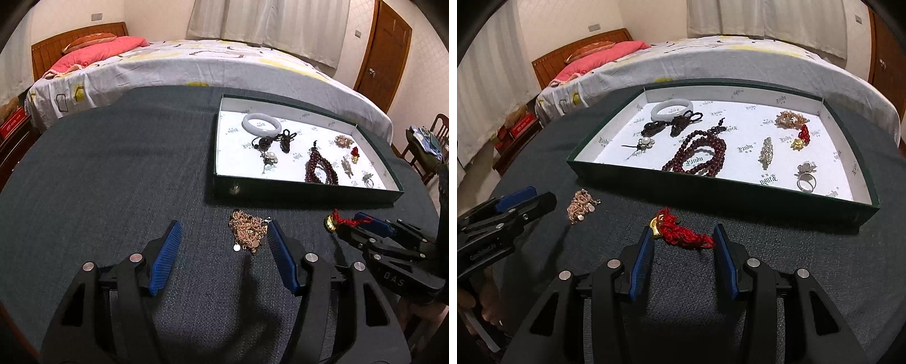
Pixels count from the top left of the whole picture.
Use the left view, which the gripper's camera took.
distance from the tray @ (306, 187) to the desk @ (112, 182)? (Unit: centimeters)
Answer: My estimate is 22.0 cm.
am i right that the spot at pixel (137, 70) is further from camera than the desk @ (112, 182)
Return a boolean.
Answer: True
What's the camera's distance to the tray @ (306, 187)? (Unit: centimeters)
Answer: The tray @ (306, 187) sits about 16.4 cm away.
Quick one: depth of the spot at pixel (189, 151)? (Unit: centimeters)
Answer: The depth is 22.7 cm.
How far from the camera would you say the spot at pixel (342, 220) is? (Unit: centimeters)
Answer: It's roughly 16.3 cm from the lens.
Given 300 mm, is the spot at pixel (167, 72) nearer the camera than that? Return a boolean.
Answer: False
